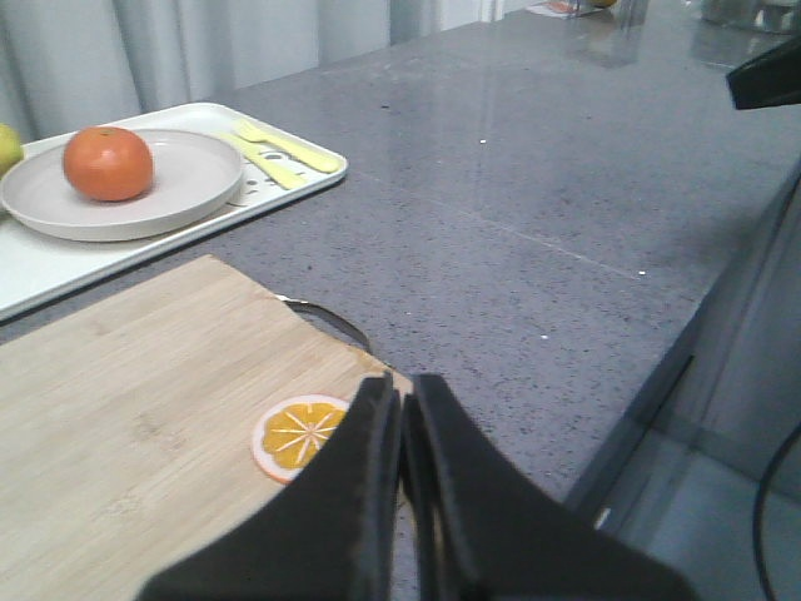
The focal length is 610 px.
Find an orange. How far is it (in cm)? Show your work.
Location: (107, 162)
Endpoints: (108, 127), (108, 200)
Size in the image = 200 - 127 = 73 px
Physical size ~ 6.3 cm
Distance = focal length * physical size / size in the image = 610 * 6.3 / 73 = 52.6 cm
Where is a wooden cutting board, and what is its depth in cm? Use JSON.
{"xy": [134, 400], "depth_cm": 33.8}
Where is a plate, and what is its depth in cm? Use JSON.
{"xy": [198, 169], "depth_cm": 60.5}
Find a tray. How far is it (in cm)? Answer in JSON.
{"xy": [43, 268], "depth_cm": 46.0}
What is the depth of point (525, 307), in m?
0.437
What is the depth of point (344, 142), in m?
0.688
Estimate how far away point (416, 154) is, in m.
0.664
